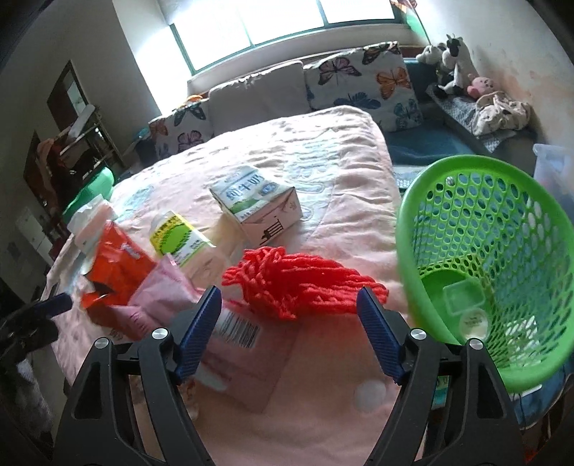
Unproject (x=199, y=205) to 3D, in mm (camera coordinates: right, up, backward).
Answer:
(-143, 41, -333)

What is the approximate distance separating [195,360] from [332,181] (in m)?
0.24

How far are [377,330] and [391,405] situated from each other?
74mm

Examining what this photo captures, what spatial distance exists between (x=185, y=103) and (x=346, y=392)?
180.7cm

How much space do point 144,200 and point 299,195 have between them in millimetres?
416

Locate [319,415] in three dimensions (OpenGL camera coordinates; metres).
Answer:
(0.020, -0.121, -0.107)

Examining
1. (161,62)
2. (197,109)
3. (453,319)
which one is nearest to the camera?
(453,319)

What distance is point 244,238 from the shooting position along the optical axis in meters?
0.24

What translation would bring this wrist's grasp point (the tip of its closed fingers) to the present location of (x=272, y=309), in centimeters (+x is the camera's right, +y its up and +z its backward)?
(-1.2, -1.5, -0.9)

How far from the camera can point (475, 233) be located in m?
0.26

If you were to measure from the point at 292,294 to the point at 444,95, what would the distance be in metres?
1.24

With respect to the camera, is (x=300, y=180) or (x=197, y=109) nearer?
(x=300, y=180)

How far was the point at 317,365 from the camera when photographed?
0.13 m

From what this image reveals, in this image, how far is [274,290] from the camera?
5.60 inches

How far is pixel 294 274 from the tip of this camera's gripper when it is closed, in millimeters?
22

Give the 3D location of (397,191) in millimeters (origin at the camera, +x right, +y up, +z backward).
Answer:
(129, 47, -237)

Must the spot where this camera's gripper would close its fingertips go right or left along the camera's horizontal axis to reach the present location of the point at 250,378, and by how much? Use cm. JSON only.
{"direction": "left", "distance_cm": 2.7}

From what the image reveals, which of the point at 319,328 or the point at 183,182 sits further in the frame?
the point at 183,182

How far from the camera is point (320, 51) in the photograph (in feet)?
4.45

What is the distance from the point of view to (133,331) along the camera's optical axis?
0.12 metres

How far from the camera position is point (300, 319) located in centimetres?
16.0

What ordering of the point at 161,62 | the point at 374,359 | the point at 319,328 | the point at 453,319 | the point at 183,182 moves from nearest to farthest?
the point at 374,359, the point at 319,328, the point at 453,319, the point at 183,182, the point at 161,62

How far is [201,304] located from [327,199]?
19.3 cm

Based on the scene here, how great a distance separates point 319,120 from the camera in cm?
43.7

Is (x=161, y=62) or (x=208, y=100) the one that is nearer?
(x=208, y=100)

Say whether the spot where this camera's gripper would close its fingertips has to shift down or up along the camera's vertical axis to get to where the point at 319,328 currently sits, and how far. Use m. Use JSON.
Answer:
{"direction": "down", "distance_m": 0.035}

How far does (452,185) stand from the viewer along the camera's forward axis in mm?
225
